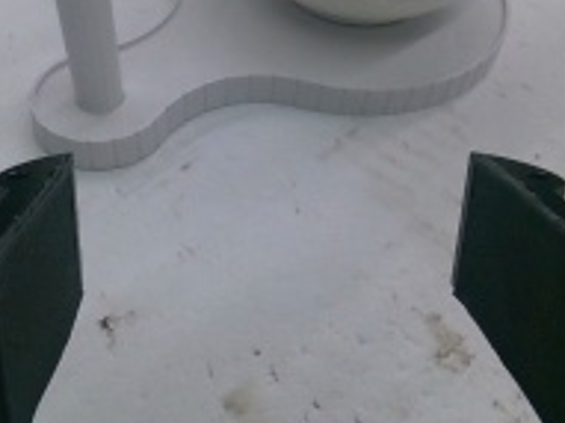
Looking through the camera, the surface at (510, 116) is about 0.30 m away.
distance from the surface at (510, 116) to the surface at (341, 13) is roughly 0.09 m
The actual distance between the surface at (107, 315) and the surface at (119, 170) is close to 0.07 m.
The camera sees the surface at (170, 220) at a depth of 0.24 m.
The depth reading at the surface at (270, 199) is 0.26 m.
